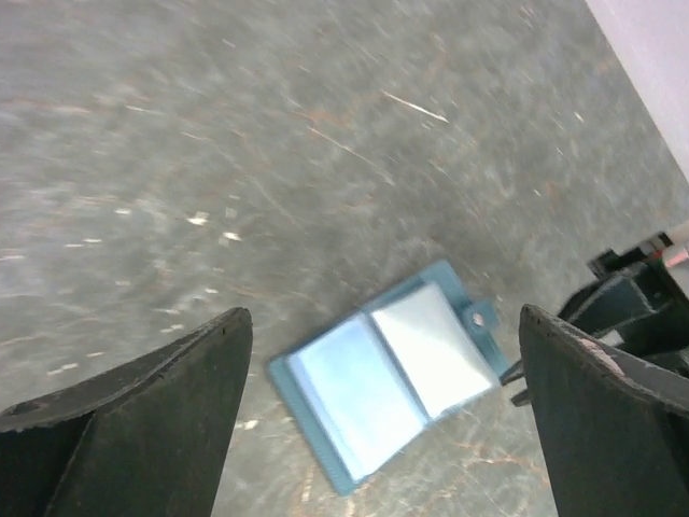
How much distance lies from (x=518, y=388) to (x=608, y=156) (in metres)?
0.322

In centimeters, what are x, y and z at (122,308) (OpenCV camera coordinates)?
(-13.7, 3.1, 30.2)

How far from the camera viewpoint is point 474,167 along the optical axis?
0.444 m

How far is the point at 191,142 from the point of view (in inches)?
13.76

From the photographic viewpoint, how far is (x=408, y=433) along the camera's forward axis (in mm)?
329

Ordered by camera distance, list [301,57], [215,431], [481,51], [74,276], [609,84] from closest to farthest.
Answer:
[215,431]
[74,276]
[301,57]
[481,51]
[609,84]

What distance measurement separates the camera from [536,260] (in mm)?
440

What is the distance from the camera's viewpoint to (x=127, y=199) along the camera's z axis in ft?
1.059

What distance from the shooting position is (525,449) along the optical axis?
1.227 feet

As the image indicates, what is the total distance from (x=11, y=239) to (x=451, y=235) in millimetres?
315

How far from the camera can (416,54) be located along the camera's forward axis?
45.9cm

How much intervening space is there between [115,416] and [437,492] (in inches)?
12.43

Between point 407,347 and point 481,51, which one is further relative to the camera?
point 481,51

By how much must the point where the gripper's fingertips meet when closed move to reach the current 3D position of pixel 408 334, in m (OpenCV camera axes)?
(0.035, 0.037, 0.194)

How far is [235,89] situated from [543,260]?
12.53 inches

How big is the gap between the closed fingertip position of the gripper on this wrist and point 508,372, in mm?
161

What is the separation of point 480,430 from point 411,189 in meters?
0.211

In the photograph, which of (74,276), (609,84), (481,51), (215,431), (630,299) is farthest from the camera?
(609,84)

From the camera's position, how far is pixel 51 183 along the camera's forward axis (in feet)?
1.015

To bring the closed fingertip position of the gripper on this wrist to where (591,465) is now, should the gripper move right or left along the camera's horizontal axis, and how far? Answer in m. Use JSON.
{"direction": "right", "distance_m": 0.039}

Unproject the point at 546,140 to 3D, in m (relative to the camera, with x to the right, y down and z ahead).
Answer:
(0.224, -0.131, 0.496)

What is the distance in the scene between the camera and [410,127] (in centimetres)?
42.9

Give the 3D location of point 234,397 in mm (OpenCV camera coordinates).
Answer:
(-31, 40, 135)

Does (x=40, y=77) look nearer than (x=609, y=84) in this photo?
Yes

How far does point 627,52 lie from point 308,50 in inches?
18.76

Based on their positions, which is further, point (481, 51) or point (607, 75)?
point (607, 75)

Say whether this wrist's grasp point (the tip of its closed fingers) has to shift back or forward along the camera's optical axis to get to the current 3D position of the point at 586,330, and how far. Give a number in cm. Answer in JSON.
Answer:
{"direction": "forward", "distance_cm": 7.9}
